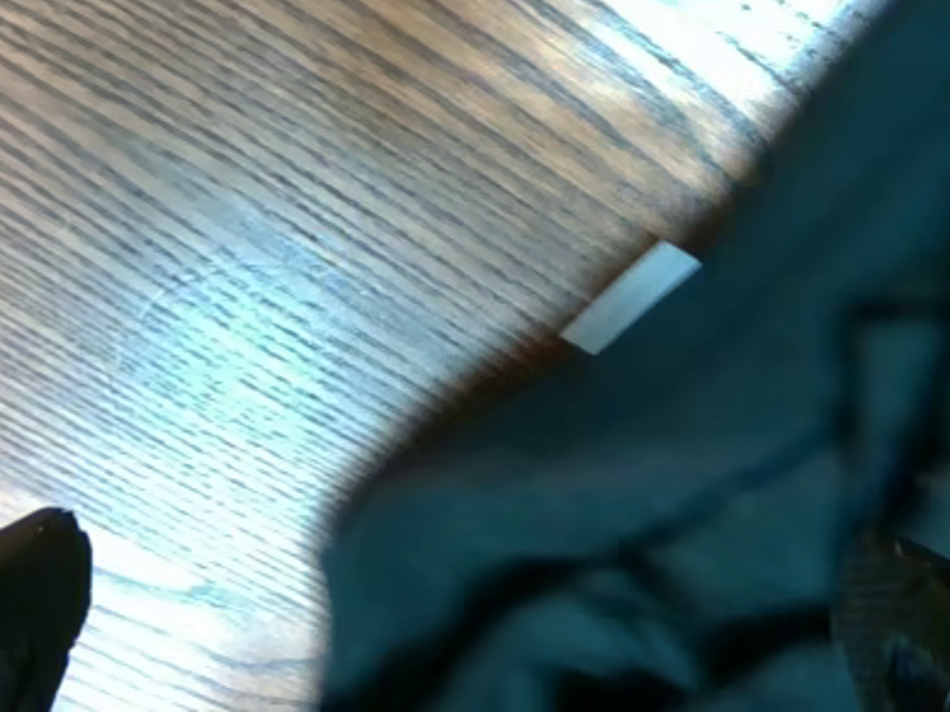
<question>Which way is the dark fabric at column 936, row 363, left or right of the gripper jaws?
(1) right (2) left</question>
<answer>1</answer>
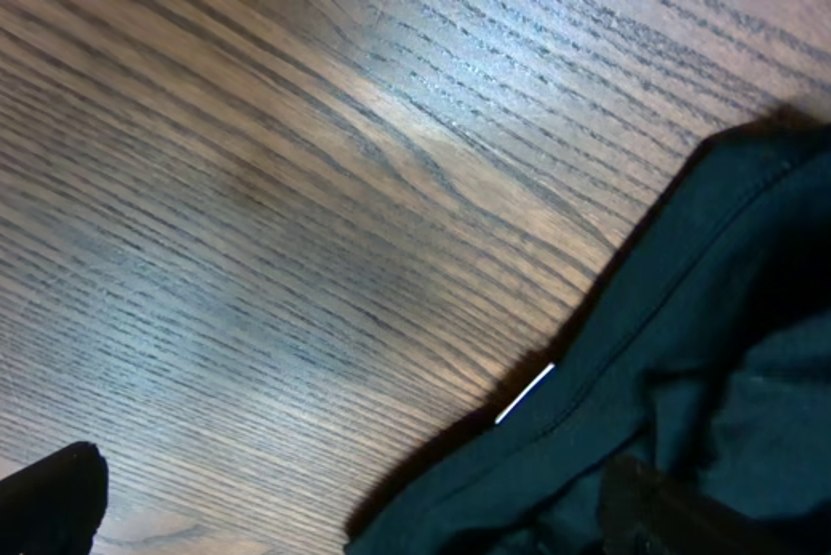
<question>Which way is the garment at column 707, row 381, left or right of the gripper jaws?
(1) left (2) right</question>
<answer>2</answer>
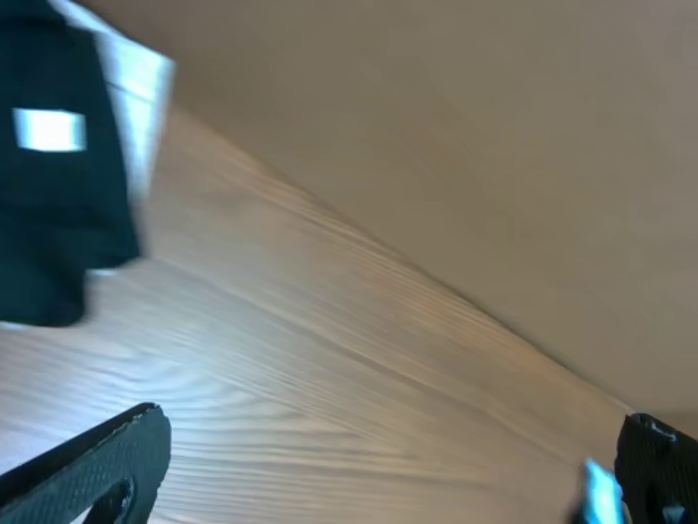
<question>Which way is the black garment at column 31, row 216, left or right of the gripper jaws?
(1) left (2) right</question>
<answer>1</answer>
